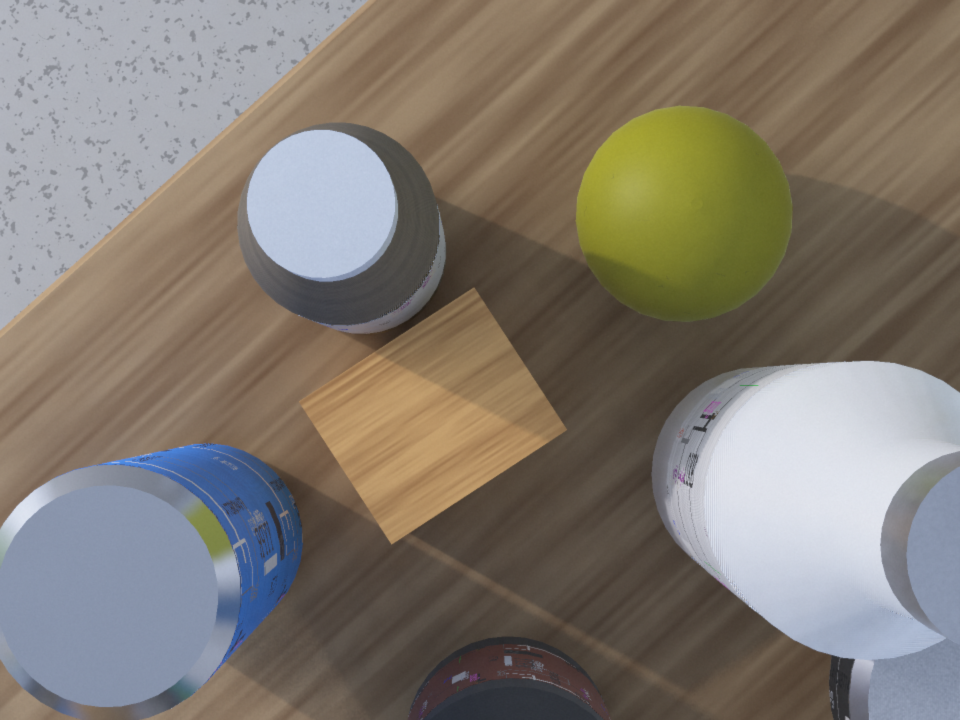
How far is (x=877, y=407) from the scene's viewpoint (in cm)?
32.7

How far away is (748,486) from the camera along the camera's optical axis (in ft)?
1.12

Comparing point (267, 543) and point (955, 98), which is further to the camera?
point (955, 98)

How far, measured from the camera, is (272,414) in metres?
0.49

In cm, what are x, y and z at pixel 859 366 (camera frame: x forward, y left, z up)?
(34.9, -7.6, -0.1)

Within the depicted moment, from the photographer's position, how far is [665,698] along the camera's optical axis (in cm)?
48.9

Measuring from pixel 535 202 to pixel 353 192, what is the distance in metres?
0.14

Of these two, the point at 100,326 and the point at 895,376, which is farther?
the point at 100,326

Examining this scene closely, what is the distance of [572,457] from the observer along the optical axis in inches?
19.27

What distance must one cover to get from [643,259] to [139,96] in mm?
915

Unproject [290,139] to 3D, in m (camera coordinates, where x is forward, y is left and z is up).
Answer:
(0.354, 0.038, 0.045)

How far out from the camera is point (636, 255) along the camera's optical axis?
1.445 ft

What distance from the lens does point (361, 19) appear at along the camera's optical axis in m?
0.49

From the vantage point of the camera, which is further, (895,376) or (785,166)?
(785,166)

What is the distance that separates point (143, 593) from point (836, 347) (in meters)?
0.22

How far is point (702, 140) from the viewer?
43.9 centimetres

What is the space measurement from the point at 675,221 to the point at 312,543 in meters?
0.14

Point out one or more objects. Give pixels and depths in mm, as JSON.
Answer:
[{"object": "bottle", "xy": [343, 229], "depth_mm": 354}, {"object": "block", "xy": [432, 415], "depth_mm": 441}]
